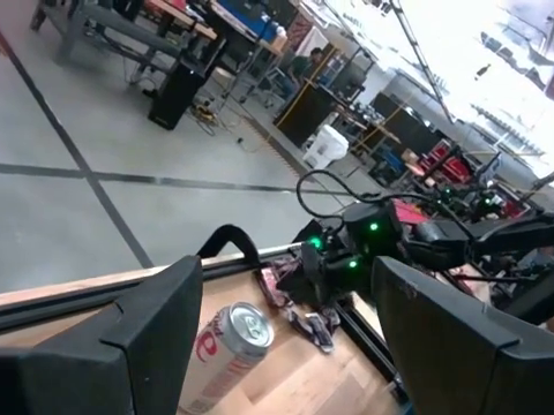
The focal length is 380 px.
The point at [381, 378] vs the silver can located at [231, 338]: is the first one farther from the camera? Reply YES or NO.
Answer: YES
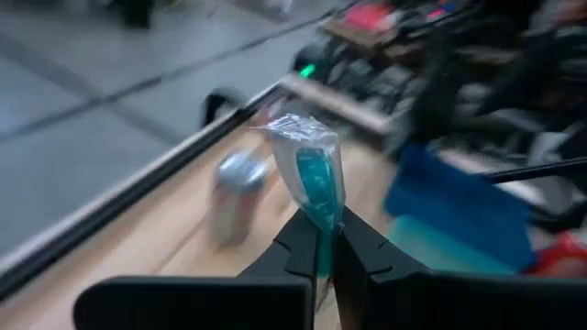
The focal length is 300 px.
The light green wrapped candy located at [315, 174] vs the point at [148, 302]: is the first one farther from the camera? Reply YES or NO.
Answer: YES
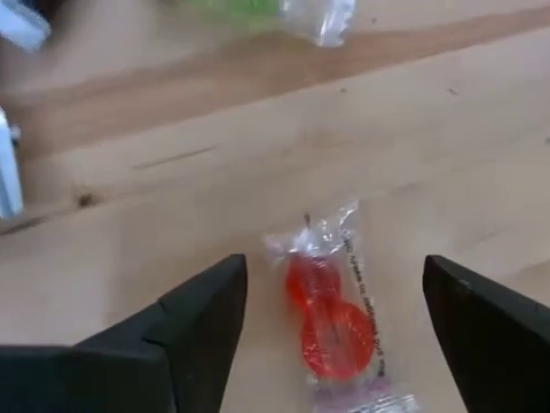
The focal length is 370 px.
The point at [300, 78] vs the point at [230, 359]: is the first one farther from the camera? Reply YES or NO.
Answer: YES
